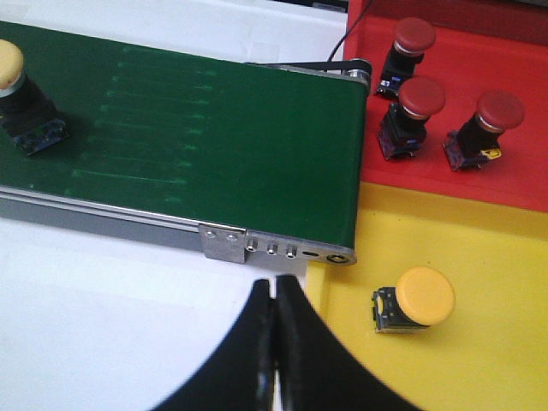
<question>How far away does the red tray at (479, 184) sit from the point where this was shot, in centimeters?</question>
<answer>approx. 39.7 cm</answer>
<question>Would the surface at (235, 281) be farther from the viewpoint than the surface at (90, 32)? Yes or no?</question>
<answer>no</answer>
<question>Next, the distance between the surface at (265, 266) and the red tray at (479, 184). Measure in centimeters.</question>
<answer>approx. 21.6 cm</answer>
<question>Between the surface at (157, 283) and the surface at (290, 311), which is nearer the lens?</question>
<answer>the surface at (290, 311)</answer>
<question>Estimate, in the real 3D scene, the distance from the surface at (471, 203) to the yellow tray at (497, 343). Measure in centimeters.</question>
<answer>approx. 11.3 cm</answer>
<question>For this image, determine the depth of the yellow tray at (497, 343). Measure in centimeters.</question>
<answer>approx. 33.5 cm</answer>
